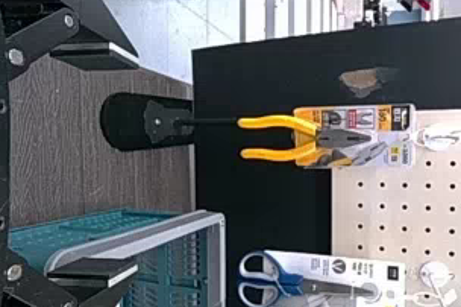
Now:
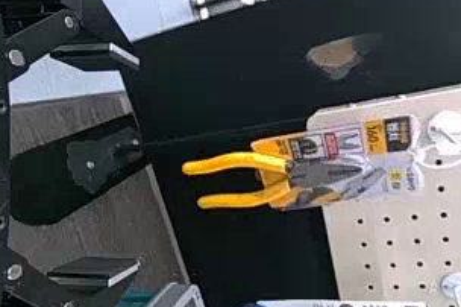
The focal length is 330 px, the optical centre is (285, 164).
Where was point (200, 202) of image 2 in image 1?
[243, 153]
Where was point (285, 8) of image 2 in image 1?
[328, 42]
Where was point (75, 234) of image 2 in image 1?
[132, 169]
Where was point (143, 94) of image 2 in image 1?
[205, 87]
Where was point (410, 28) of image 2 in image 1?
[419, 68]
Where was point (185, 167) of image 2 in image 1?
[241, 121]
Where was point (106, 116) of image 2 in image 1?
[175, 94]
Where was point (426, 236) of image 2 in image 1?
[412, 225]
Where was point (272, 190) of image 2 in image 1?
[301, 148]
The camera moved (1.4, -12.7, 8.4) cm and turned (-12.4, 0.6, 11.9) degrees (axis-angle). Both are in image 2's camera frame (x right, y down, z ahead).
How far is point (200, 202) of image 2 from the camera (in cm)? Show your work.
In image 1: (243, 153)
Lens distortion: small
Corrected for the turn = (243, 153) rotated by (12.4, -0.6, -11.9) degrees = (229, 90)
Disparity in y = 90 − 202 = -112 px
Pixels from centre = 90 − 164 = -74 px
Depth = (focal length × move down − pixels from centre × move ahead) ÷ disparity = (330 × (-12.7) − (-74) × 8.4) ÷ (-112) = (-4191 − (-621.6)) ÷ (-112) = -3569.4 ÷ (-112) = 31.9 cm
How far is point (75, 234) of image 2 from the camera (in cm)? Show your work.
In image 1: (132, 169)
Lens distortion: small
Corrected for the turn = (132, 169) rotated by (12.4, -0.6, -11.9) degrees = (123, 130)
Disparity in y = 130 − 234 = -104 px
Pixels from centre = 130 − 164 = -34 px
Depth = (focal length × move down − pixels from centre × move ahead) ÷ disparity = (330 × (-12.7) − (-34) × 8.4) ÷ (-104) = (-4191 − (-285.6)) ÷ (-104) = -3905.4 ÷ (-104) = 37.6 cm
